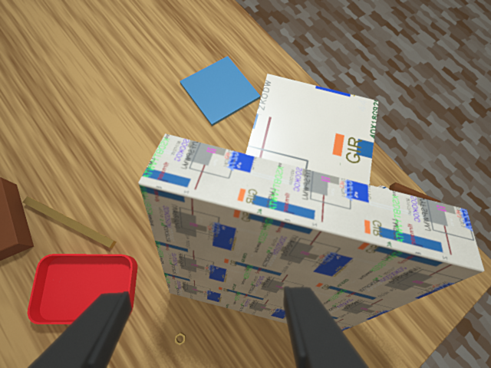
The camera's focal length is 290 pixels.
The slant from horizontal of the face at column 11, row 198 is 90 deg.
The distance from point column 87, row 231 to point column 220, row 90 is 23.4 centimeters.
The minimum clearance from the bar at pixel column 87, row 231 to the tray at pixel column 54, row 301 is 0.7 centimeters.
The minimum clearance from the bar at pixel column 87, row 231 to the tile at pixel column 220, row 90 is 17.8 centimeters.
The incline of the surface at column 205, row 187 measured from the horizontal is 18 deg.
